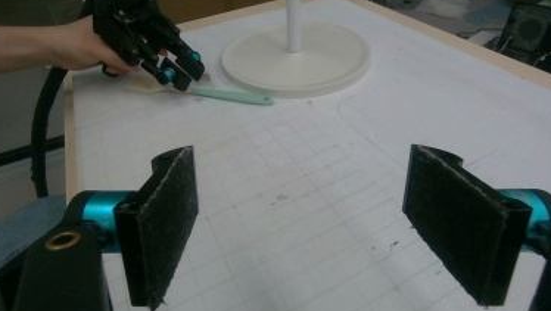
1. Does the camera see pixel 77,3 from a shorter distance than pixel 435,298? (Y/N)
N
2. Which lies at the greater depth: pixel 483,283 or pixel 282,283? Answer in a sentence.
I think pixel 282,283.
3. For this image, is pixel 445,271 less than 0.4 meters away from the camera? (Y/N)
Y
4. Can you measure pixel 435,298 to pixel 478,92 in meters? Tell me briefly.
approx 0.269 meters
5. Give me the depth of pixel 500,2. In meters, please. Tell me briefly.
2.215 meters.
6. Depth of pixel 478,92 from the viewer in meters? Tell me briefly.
Estimated at 0.374 meters.
